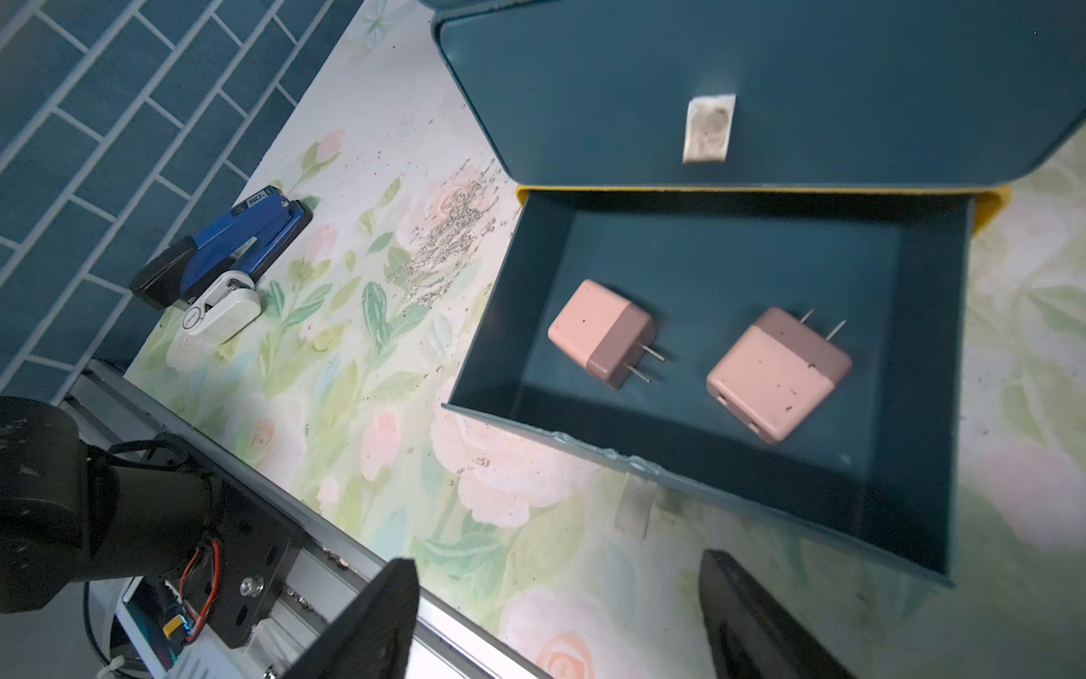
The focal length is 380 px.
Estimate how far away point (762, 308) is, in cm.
20.6
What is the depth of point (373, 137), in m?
0.40
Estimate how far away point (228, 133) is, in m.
0.50
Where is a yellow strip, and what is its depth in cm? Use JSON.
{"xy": [993, 199], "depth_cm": 12.8}
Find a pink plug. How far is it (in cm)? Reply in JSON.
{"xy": [605, 333], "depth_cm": 20.0}
